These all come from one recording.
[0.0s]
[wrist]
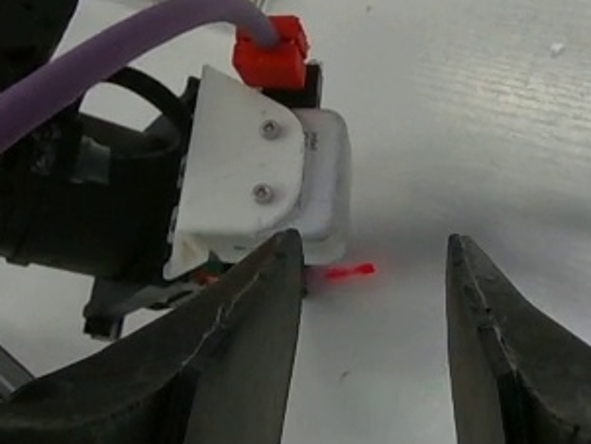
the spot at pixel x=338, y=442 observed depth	36.5 cm
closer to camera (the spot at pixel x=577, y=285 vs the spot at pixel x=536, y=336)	the spot at pixel x=536, y=336
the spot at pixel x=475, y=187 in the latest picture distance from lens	32.9 cm
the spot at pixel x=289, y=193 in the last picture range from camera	21.5 cm
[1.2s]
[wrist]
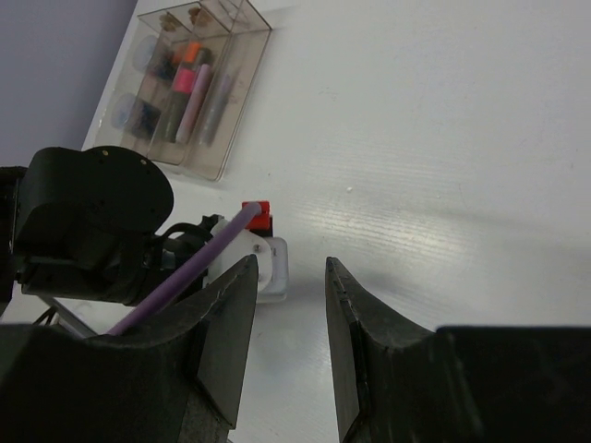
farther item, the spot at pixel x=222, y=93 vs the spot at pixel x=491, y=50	the spot at pixel x=222, y=93
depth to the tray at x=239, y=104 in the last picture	48.4 cm
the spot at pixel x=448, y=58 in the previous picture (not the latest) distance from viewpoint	34.6 cm
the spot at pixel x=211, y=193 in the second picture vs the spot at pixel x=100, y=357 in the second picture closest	the spot at pixel x=100, y=357 in the second picture
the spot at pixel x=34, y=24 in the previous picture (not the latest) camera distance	19.9 cm
